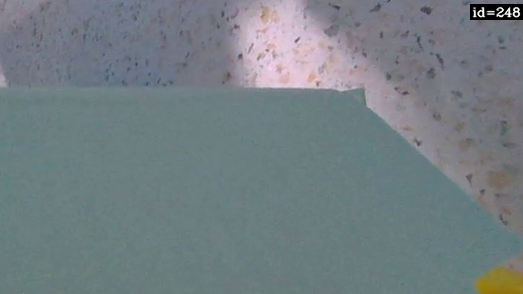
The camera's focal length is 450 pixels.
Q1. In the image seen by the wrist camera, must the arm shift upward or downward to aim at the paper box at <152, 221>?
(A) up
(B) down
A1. (A)

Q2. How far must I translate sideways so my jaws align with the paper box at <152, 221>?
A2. 0.5 inches left

